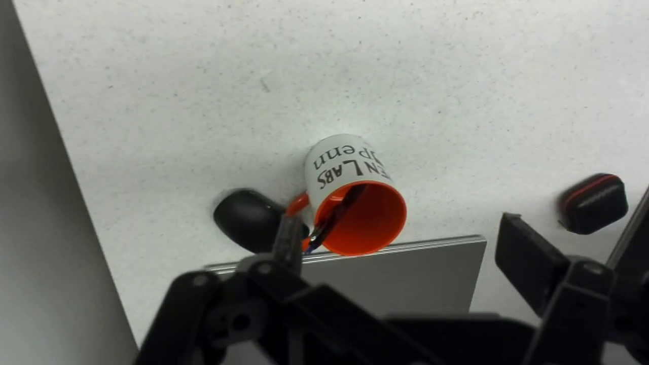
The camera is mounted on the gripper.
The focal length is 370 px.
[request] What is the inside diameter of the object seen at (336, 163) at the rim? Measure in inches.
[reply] 3.0
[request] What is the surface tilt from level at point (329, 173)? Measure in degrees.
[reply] 90
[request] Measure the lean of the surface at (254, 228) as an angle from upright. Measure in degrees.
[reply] 85
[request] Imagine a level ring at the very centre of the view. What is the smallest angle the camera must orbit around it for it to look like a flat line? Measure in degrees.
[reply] 58
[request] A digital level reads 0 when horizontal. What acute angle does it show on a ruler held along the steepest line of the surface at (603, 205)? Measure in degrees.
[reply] 7
